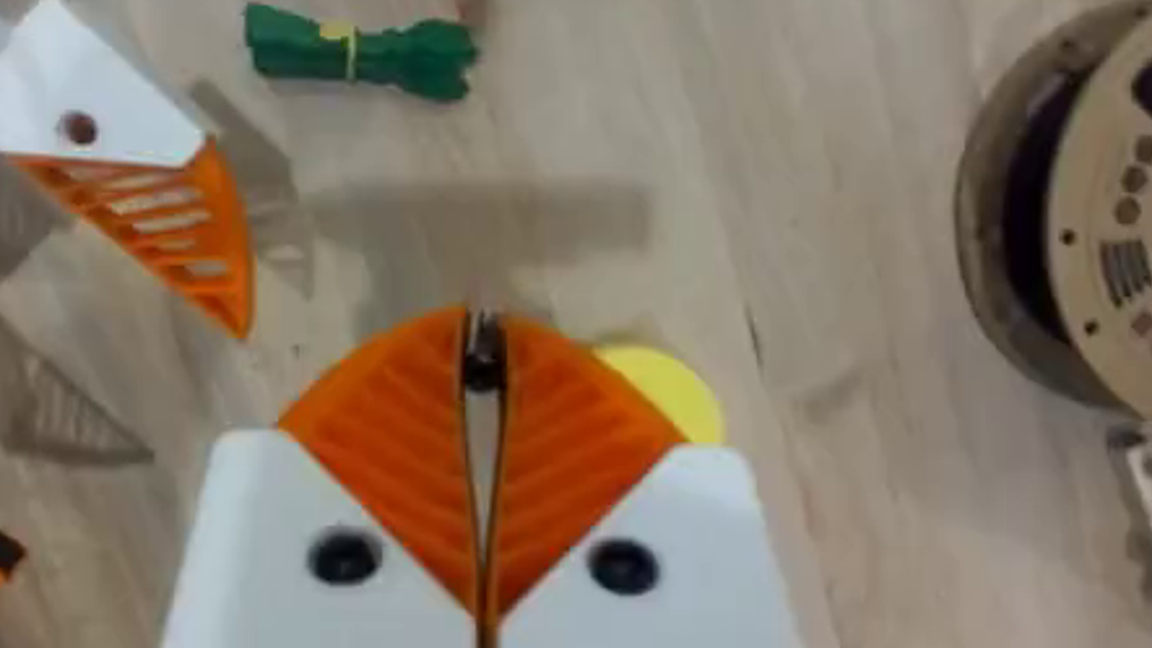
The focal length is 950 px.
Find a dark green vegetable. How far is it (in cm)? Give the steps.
Location: (360, 50)
Opposite edges: (245, 44), (471, 63)
Apparent size = sqrt((471 - 245)^2 + (63 - 44)^2) = 227 px
Real size ≈ 9.5 cm
Distance = focal length * real size / apparent size = 950 * 9.5 / 227 = 39.8 cm
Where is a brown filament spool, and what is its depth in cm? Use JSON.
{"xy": [1148, 170], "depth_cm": 40.2}
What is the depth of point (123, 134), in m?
0.246
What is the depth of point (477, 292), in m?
0.446
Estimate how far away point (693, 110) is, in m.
0.447
